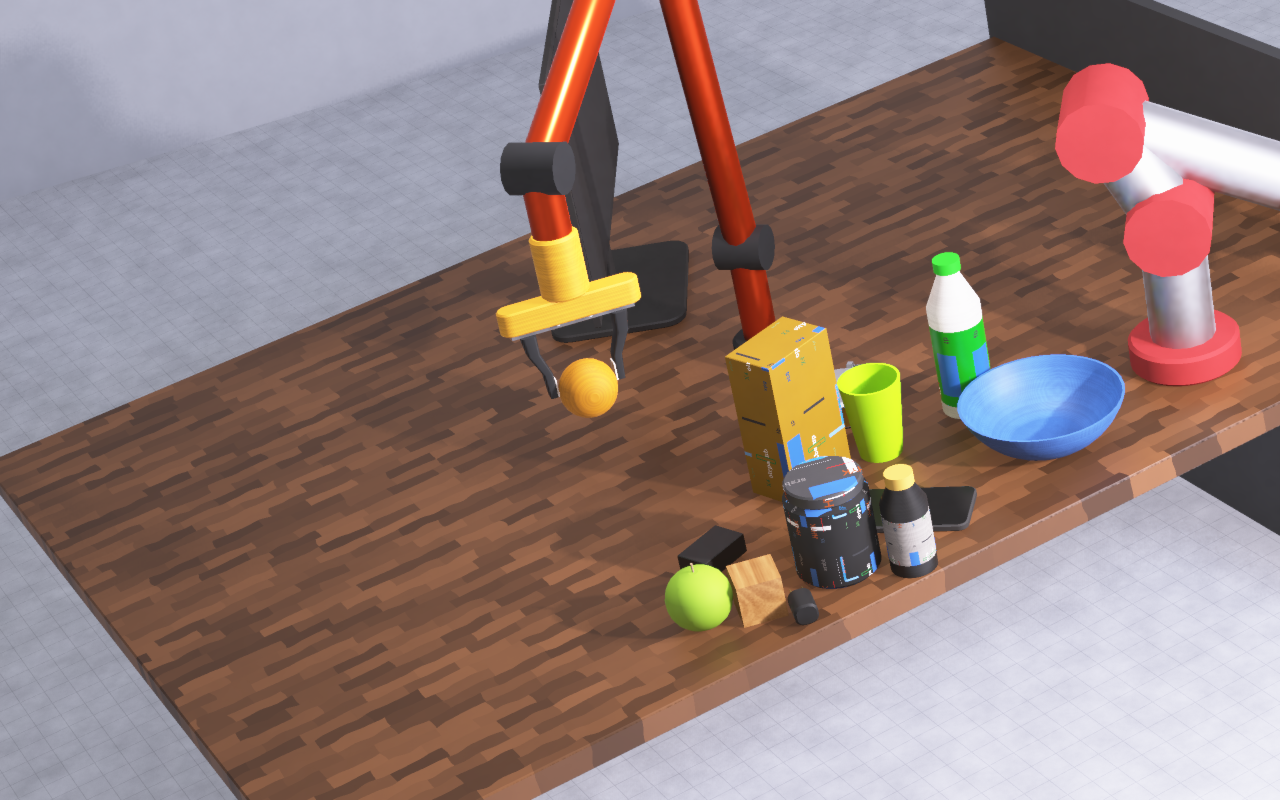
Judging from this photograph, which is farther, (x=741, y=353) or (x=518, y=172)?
(x=741, y=353)

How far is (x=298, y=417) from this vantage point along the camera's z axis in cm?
348.6

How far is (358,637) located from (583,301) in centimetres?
45.7

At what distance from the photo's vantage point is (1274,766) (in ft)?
11.480

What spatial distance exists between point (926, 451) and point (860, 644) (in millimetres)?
812

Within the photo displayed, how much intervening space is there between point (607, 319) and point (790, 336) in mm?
517

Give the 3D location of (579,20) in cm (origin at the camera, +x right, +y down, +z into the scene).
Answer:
(-6.1, -38.5, 288.9)

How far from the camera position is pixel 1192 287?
3.108 meters

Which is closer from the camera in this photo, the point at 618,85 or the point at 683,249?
the point at 683,249

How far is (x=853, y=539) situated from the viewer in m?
2.903

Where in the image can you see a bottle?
(907,524)

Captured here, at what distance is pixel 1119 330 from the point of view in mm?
3276

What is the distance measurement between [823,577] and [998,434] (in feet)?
1.036

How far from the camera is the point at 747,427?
3.076 meters

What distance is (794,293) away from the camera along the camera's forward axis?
11.517 feet

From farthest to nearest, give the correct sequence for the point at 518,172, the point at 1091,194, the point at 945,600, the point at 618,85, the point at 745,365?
1. the point at 618,85
2. the point at 945,600
3. the point at 1091,194
4. the point at 745,365
5. the point at 518,172

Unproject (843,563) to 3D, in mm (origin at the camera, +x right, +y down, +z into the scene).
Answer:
(208, 167, 2912)

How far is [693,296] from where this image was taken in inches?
140.01
